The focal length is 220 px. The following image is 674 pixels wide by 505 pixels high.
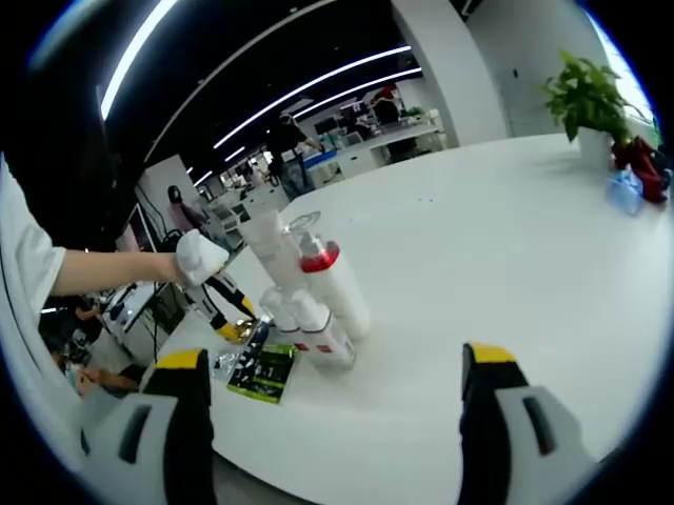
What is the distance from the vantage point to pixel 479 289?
0.240m

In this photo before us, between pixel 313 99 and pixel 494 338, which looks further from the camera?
pixel 313 99

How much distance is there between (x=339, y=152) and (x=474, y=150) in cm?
247.9

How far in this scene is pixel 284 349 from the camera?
11.62 inches

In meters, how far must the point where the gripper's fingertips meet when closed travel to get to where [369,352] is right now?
0.136

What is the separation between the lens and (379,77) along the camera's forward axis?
3962 mm

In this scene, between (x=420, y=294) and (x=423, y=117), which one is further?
(x=423, y=117)

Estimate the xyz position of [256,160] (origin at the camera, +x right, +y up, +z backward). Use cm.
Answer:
(-182.2, 211.6, -459.2)

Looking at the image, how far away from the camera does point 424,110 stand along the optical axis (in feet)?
12.492

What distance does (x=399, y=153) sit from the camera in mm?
2853

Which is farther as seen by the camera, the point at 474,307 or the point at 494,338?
the point at 474,307

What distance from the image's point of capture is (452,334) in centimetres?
21.2

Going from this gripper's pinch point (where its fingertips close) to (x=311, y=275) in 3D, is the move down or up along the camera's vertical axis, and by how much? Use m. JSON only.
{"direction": "up", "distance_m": 0.032}

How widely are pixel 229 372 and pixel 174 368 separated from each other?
0.931ft

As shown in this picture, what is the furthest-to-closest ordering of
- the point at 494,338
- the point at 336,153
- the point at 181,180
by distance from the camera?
the point at 181,180 → the point at 336,153 → the point at 494,338

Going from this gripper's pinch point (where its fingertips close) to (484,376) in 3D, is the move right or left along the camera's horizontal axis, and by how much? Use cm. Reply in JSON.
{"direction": "right", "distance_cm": 5.0}

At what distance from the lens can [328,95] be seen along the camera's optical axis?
4.379 metres

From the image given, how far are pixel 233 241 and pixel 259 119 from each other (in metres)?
2.944

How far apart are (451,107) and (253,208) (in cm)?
289.6

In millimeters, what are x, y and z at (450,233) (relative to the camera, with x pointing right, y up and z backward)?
(212, 34, -368)

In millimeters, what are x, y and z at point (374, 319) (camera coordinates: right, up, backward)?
(53, -91, -285)

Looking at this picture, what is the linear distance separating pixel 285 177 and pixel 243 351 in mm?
2368

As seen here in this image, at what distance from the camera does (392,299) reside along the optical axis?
0.993 feet

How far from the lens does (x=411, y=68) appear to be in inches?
146.23

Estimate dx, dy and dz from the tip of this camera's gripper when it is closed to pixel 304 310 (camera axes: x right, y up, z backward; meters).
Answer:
(-0.039, 0.001, -0.068)

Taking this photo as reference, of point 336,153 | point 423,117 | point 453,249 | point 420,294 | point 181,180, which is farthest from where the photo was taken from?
point 423,117

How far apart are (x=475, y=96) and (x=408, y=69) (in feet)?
11.012
